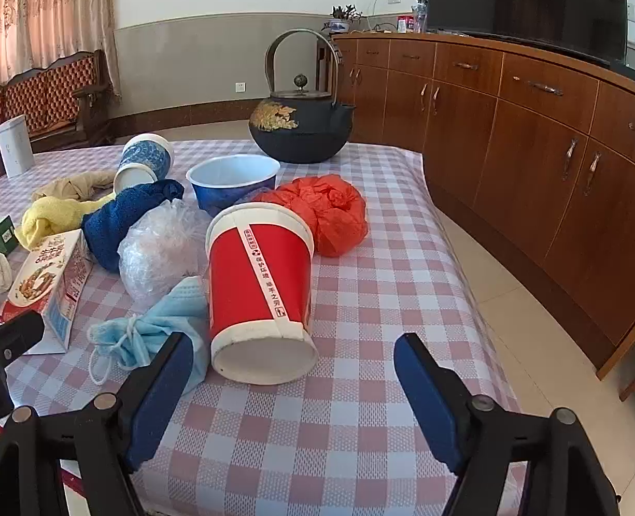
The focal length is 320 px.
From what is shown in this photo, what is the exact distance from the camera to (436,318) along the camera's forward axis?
0.204 meters

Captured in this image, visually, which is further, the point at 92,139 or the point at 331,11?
the point at 331,11

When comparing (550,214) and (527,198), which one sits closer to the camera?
(550,214)

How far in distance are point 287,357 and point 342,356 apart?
0.048 m

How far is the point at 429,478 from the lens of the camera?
0.118 metres

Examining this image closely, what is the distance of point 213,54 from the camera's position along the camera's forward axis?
2.126m

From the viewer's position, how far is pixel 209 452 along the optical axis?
12.5 centimetres

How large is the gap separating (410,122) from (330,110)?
1.188 metres

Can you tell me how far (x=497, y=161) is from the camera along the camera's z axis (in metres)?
0.956

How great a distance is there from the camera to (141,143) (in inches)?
12.98

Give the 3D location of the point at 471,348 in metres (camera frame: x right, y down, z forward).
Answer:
(0.099, 0.058, 0.182)

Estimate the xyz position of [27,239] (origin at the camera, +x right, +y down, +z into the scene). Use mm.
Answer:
(-257, -16, 195)

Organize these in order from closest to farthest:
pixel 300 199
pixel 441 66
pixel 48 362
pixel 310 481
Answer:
pixel 310 481, pixel 48 362, pixel 300 199, pixel 441 66

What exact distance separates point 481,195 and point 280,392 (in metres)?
1.158

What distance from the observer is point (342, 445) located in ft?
0.441

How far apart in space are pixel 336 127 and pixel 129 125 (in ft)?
8.674

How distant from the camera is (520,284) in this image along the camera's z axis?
3.125 ft

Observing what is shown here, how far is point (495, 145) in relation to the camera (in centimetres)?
95.0

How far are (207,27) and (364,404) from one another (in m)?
2.802

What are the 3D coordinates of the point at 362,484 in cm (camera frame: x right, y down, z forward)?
(2.3, 10.3, 11.8)

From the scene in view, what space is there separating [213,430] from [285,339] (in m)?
0.064

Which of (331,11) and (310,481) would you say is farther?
(331,11)

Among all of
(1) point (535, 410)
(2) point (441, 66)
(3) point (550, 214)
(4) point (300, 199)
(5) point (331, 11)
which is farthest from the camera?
(5) point (331, 11)
